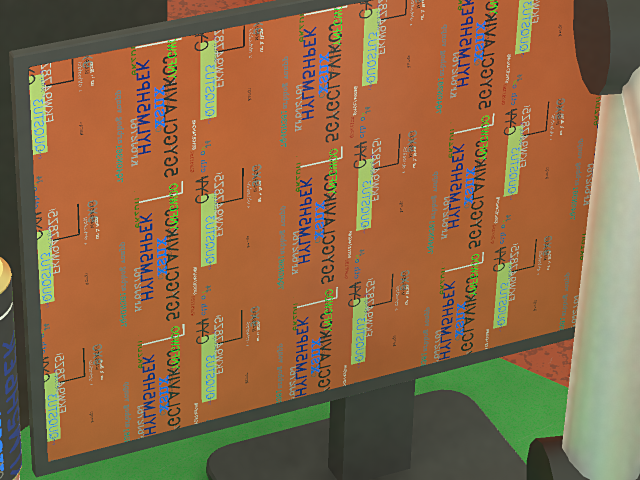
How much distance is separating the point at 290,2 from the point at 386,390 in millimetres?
343

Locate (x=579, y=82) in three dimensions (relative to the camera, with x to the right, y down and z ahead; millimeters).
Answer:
(175, -106, 1607)

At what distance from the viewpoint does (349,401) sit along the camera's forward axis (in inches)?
66.42

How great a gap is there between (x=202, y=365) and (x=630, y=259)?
337 mm

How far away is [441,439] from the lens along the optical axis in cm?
177.8

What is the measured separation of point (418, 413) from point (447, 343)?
13.4 cm

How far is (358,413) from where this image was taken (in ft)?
5.568

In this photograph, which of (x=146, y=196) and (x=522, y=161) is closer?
(x=146, y=196)

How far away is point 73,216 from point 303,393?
0.247 m

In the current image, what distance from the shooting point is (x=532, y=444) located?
1542mm

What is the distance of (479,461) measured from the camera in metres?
1.757

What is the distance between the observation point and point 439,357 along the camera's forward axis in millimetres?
1687

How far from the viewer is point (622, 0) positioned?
1.302 meters

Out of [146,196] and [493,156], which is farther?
[493,156]

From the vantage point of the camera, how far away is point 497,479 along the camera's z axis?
174.1cm

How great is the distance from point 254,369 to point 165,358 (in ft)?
0.230

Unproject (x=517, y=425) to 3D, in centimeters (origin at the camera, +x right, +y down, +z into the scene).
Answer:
(15.0, 14.1, 181.0)

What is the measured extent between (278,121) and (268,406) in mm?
228

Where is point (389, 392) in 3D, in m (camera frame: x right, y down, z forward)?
(0.050, 0.109, 1.699)

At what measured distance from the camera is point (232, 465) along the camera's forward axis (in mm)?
1747
